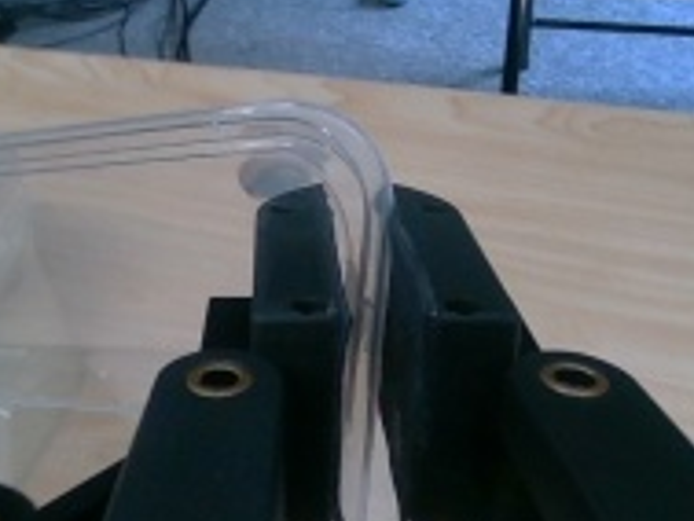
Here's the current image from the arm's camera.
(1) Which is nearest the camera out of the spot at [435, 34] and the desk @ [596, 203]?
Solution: The desk @ [596, 203].
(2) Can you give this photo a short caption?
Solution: Gripper holding a clear plastic rim
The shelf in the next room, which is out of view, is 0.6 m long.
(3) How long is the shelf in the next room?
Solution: 0.6 m
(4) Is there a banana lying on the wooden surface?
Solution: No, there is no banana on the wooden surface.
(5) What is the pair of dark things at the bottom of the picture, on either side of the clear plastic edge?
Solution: Black gripper jaws
